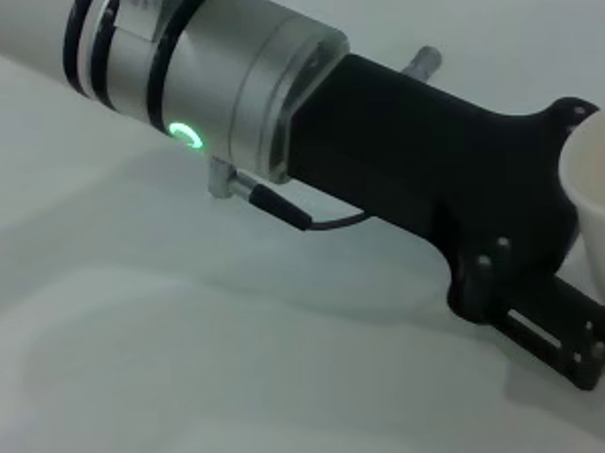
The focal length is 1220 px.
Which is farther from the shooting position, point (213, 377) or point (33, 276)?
point (33, 276)

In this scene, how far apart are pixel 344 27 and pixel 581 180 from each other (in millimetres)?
335

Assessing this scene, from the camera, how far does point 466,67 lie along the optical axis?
2.009 ft

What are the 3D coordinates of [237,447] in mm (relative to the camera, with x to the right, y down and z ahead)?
(-23, 78, 427)

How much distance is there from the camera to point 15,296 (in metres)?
0.534

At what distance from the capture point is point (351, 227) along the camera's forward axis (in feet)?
1.709

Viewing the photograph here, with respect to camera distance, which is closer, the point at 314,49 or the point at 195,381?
the point at 314,49

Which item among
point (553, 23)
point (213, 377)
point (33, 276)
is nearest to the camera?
point (213, 377)

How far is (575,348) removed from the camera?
0.371 meters

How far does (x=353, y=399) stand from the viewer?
0.434m

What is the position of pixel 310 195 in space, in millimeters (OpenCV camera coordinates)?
(4, -14, 547)

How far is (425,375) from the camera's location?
0.437m

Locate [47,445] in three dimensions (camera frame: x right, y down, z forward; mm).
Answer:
(-94, 81, 450)

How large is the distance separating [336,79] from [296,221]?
0.134 meters

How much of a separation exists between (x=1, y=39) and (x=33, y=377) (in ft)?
0.452

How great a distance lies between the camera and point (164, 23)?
0.400 m

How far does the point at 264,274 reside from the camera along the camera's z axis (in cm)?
50.7

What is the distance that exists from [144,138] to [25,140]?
0.231 feet

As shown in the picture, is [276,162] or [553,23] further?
[553,23]

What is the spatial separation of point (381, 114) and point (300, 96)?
0.027 m

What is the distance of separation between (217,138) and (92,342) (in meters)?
0.127

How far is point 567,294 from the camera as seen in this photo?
377 mm

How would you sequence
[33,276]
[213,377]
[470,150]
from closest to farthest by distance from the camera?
1. [470,150]
2. [213,377]
3. [33,276]
